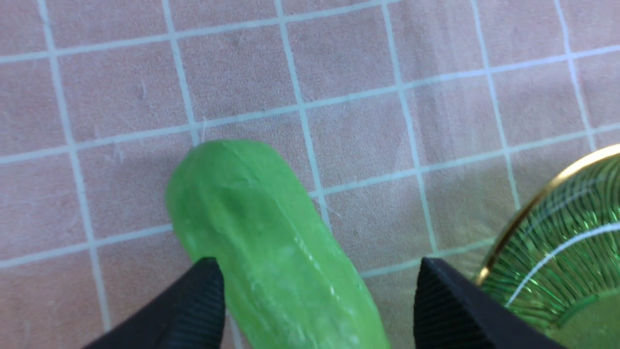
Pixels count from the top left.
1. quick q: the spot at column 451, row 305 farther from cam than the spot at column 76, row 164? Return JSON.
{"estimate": false}
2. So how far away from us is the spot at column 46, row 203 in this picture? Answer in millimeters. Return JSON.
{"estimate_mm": 175}
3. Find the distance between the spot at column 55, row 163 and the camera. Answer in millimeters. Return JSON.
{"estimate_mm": 178}
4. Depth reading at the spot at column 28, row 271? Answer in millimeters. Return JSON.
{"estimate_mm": 172}
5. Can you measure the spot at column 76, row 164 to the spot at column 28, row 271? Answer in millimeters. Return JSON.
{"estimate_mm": 45}
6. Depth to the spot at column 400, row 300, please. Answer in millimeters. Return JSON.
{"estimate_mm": 202}
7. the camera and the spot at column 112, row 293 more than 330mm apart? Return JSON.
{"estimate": false}
